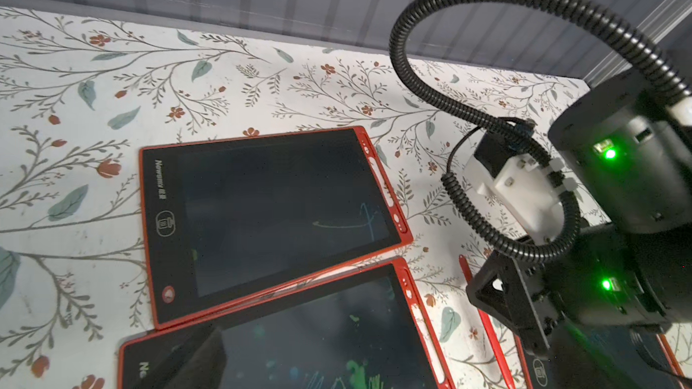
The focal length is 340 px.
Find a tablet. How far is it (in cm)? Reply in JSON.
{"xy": [263, 211], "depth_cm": 29.9}
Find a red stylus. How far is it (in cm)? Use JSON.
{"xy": [495, 342], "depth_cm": 30.9}
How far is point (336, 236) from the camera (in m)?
0.312
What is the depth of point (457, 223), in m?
0.381
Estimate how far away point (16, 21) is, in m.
0.312
